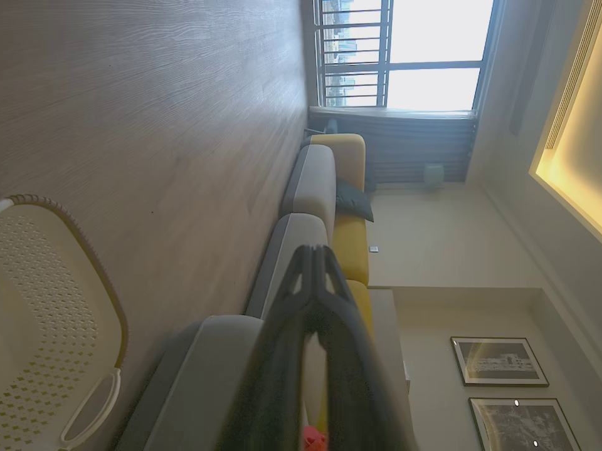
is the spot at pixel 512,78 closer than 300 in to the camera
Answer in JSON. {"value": true}
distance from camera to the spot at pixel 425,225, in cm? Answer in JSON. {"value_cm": 331.7}
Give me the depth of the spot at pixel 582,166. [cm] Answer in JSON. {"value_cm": 267.6}
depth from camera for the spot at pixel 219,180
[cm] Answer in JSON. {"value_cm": 120.8}
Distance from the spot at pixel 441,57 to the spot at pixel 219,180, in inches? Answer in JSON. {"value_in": 137.9}
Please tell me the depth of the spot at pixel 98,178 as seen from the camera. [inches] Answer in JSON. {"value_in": 25.2}
